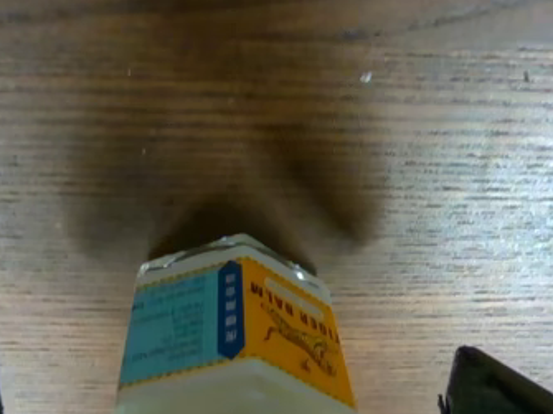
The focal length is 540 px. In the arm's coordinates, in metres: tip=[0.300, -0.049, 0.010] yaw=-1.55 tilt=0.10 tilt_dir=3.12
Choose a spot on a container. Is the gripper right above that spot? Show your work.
Container: at (235, 385)
Where the gripper would land: (224, 290)
Gap right in the image ≈ 0.002 m
Gap up in the image ≈ 0.015 m, after correcting for the viewing angle (in raw pixels, the point is below the landing spot)
Image right, in the arm's axes = (cos(yaw), sin(yaw)) = (cos(-1.55), sin(-1.55)) = (0.021, -1.000)
Image up, in the arm's axes = (-sin(yaw), cos(yaw)) = (1.000, 0.021)
Move = gap right × image right + gap up × image up = 0.002 × (0.021, -1.000) + 0.015 × (1.000, 0.021) = (0.015, -0.002) m
Target = tip + move = (0.300, -0.049) + (0.015, -0.002) = (0.315, -0.051) m
Length of the move = √(0.015² + (-0.002)²) = 0.015 m
Lined up (within 0.02 m)? 0.015 < 0.02, so yes
